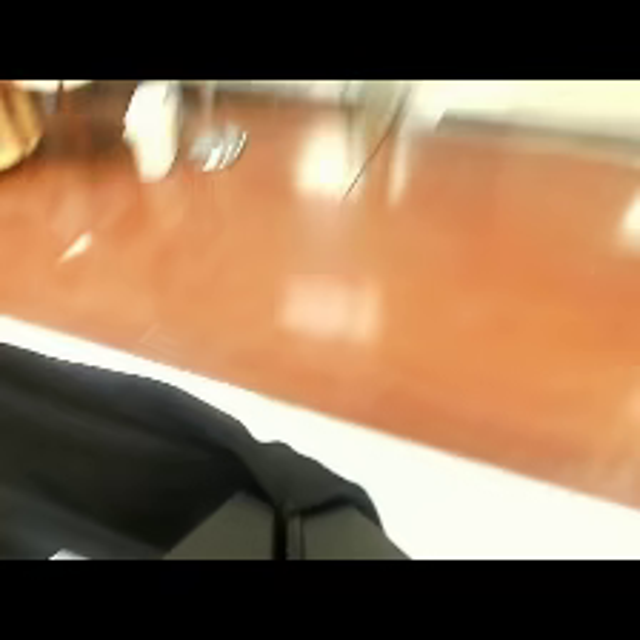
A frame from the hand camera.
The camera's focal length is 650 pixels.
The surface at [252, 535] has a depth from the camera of 14.3cm.
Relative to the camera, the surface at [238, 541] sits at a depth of 13.8cm.
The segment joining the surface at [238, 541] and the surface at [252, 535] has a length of 0.6cm.
